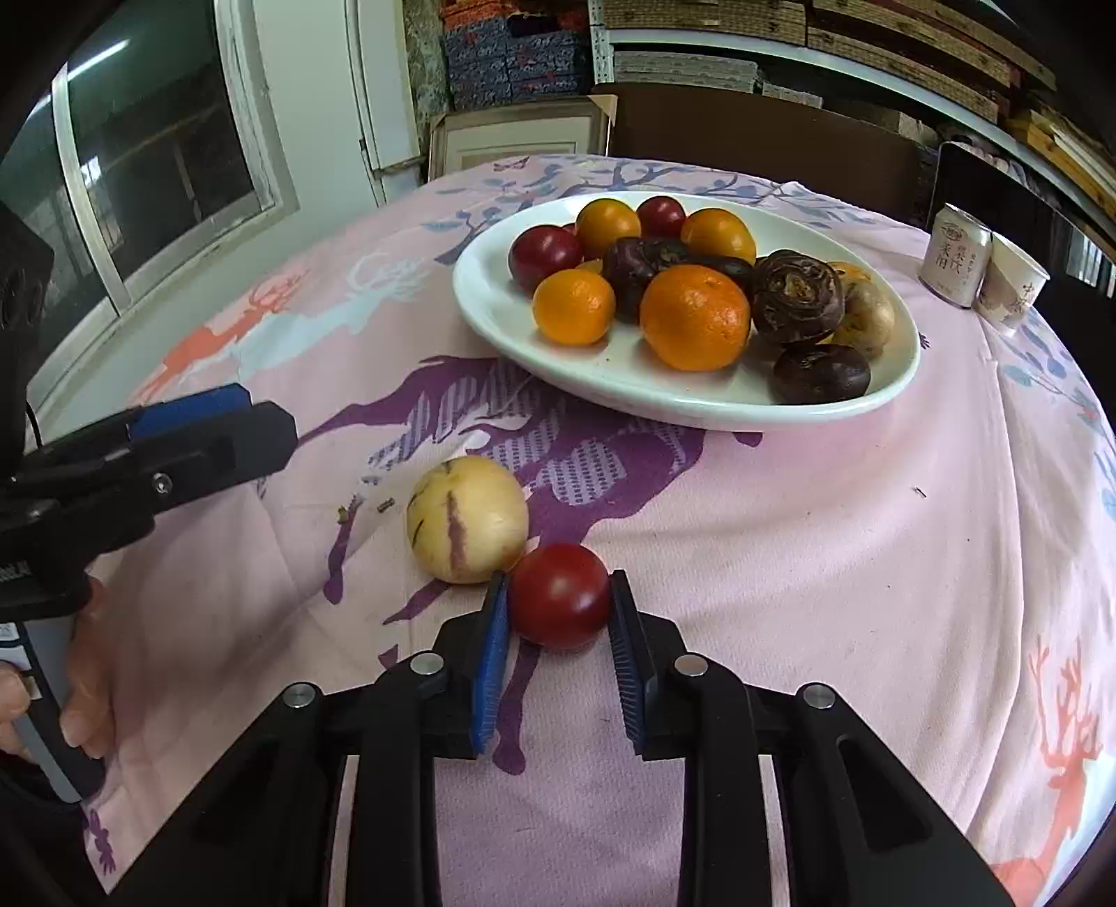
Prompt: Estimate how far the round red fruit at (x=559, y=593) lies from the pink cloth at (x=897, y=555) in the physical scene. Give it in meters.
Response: 0.127 meters

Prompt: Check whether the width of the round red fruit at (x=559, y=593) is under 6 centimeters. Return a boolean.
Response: true

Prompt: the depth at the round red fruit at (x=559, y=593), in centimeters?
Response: 10.7 centimeters

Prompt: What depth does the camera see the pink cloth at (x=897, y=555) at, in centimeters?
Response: 12.3 centimeters

